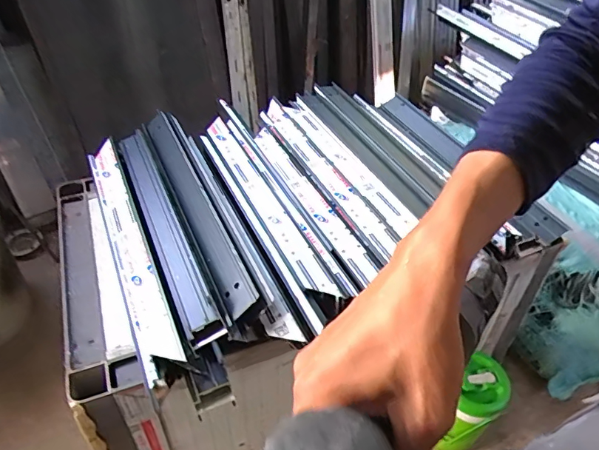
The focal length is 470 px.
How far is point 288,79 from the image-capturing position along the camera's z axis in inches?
59.50

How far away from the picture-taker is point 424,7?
188.2 centimetres

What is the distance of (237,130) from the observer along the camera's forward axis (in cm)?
103.7

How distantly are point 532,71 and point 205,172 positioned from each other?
699 millimetres

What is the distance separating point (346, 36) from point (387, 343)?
1.502 m

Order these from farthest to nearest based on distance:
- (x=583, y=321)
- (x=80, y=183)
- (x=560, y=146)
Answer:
1. (x=583, y=321)
2. (x=80, y=183)
3. (x=560, y=146)

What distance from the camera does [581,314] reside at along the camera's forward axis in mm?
1092

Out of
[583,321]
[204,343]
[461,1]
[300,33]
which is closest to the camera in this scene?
[204,343]

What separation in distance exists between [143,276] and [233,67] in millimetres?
859

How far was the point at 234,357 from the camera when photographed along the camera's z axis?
0.705 meters

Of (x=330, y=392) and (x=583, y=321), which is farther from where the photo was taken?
(x=583, y=321)

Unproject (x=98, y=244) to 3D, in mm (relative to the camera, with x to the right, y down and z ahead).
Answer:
(-371, 36, 862)

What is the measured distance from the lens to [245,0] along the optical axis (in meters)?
1.329

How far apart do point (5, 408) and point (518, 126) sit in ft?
4.057

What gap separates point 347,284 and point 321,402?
491 millimetres

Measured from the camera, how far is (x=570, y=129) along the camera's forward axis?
310mm

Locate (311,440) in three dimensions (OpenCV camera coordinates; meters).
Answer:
(0.005, 0.092, 0.201)

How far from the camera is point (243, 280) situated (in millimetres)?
687

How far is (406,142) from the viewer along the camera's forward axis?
3.605ft

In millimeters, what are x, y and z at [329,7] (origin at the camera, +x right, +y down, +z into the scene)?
(96, -695, 1490)

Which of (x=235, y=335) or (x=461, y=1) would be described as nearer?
(x=235, y=335)

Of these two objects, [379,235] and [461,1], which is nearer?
[379,235]

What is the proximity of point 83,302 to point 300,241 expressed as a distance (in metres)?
0.367
